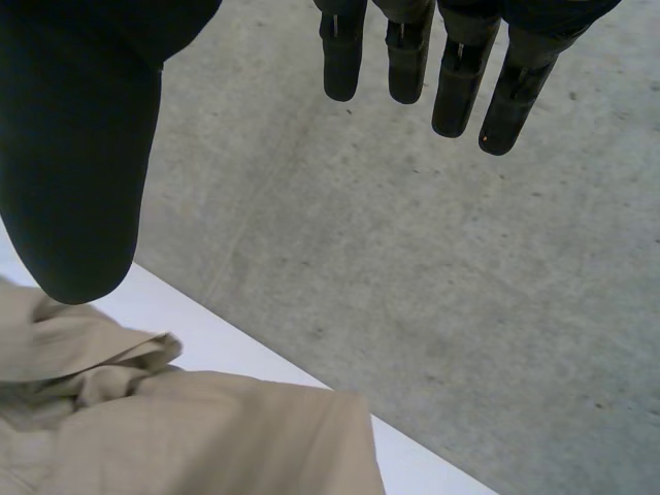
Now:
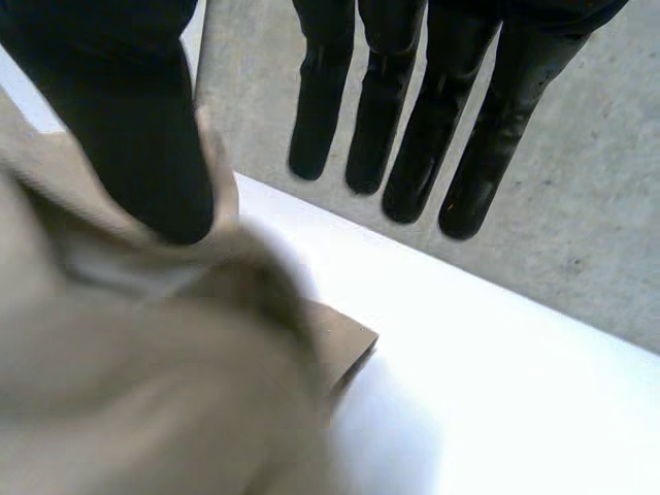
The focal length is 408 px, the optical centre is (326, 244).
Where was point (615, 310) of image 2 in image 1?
[341, 372]
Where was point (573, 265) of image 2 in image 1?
[317, 332]
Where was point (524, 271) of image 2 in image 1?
[281, 333]
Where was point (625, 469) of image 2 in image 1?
out of view
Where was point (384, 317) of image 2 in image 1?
hidden
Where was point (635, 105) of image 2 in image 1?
[367, 217]
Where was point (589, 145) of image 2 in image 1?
[336, 240]
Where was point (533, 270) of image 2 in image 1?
[288, 333]
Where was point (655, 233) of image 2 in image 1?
[371, 315]
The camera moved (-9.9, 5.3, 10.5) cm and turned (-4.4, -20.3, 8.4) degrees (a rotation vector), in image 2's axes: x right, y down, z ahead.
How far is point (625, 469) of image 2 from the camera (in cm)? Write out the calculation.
In image 1: out of view, so can't triangulate
Depth by eye ≈ 34.4 cm
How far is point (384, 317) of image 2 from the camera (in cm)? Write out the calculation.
In image 1: hidden, so can't triangulate
Depth by eye ≈ 45.2 cm
